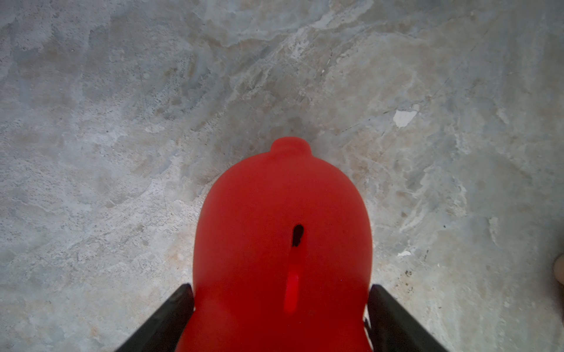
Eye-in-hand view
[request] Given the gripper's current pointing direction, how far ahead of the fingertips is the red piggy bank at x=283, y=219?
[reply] 0.4 inches
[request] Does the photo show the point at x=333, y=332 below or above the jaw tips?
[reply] Below
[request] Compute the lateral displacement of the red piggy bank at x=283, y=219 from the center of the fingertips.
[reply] Right by 0.1 inches
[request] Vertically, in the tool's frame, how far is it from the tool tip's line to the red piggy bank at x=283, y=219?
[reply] Up by 1.3 inches
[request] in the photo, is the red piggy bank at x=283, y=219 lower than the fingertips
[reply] No
